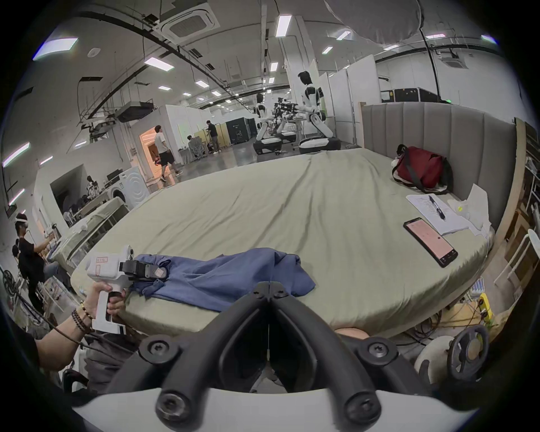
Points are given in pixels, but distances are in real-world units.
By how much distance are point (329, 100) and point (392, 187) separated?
4124mm

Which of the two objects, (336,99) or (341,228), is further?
(336,99)

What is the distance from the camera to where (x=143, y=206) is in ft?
3.163

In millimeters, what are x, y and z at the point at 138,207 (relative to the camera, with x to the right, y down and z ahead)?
(-1041, -66, 983)

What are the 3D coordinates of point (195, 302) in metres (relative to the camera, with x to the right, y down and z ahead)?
(-0.143, 0.166, 0.258)

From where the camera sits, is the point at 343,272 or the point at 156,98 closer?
the point at 343,272

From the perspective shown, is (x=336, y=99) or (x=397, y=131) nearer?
(x=397, y=131)

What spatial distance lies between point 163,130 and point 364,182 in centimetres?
793.1

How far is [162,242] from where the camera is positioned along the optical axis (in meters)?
0.486

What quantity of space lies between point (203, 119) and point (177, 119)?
135.9 cm

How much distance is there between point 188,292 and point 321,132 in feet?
9.082

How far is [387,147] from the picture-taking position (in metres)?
0.743

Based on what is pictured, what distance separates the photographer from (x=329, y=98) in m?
3.233

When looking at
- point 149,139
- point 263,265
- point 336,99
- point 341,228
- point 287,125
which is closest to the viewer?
point 263,265

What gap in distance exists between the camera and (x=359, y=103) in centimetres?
89.2

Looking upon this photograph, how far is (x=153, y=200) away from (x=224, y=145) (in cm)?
711.7

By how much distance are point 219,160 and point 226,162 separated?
0.844 meters

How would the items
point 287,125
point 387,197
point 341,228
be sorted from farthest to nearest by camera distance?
point 287,125 > point 387,197 > point 341,228

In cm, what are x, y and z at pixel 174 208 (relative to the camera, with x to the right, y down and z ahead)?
(-49.7, -4.1, 73.5)

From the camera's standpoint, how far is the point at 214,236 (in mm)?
458

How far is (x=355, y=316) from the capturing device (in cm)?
19.5

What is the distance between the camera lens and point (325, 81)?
3019 millimetres

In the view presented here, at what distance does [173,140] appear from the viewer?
569.2 centimetres
